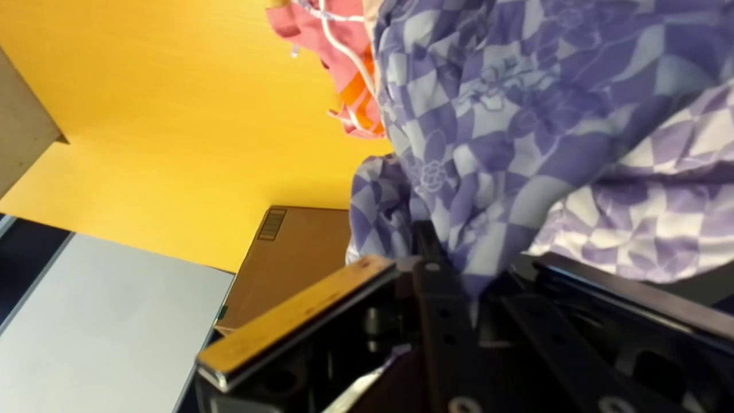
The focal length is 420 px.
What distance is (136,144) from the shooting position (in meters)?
0.833

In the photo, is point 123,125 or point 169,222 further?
point 169,222

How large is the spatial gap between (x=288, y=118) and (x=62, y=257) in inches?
84.04

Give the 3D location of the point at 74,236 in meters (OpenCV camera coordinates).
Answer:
(-1.564, 0.153, 2.246)

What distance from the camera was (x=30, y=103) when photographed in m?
0.763

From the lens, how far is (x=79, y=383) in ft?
6.445

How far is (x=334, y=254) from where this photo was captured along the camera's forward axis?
30.56 inches

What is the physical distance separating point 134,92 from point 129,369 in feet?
6.008

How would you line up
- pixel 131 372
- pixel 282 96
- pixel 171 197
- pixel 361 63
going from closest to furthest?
pixel 361 63 → pixel 282 96 → pixel 171 197 → pixel 131 372

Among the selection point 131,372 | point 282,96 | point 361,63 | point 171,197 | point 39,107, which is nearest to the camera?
point 361,63

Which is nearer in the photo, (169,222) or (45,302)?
(169,222)

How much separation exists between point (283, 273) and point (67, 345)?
186.1 centimetres

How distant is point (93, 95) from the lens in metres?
0.742

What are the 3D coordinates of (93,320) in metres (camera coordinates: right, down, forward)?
(-1.364, 0.562, 2.095)

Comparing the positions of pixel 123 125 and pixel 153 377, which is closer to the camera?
pixel 123 125

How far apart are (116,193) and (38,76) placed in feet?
1.143

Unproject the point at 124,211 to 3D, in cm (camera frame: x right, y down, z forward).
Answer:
(-63.6, 1.0, 109.8)

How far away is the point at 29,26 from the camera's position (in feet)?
2.115

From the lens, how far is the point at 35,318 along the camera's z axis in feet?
6.646

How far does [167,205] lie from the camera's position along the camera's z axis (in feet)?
3.313

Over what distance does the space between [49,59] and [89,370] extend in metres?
1.835

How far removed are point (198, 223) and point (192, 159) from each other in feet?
0.906

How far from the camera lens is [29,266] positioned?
82.99 inches
